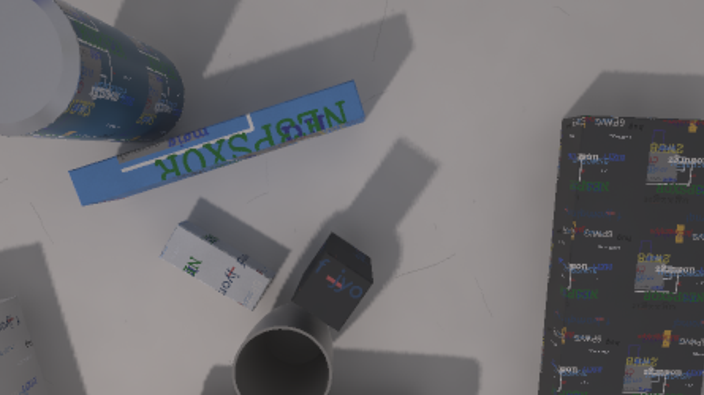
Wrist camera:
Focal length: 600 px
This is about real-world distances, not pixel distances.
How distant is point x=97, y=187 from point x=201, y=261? ~67 mm.
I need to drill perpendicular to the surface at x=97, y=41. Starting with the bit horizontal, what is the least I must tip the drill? ~0 degrees.
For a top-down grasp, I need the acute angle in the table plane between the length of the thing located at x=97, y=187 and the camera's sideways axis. ~17 degrees.
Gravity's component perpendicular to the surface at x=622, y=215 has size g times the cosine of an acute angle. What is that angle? ~0 degrees.
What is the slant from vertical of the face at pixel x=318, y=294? ~90 degrees.
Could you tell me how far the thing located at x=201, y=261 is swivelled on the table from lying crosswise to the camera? ~31 degrees.
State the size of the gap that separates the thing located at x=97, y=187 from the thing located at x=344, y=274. ~54 mm.
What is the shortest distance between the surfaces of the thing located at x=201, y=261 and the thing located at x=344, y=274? ~16 mm.
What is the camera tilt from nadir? ~4 degrees.
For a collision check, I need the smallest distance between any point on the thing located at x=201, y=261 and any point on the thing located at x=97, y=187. ~22 mm.
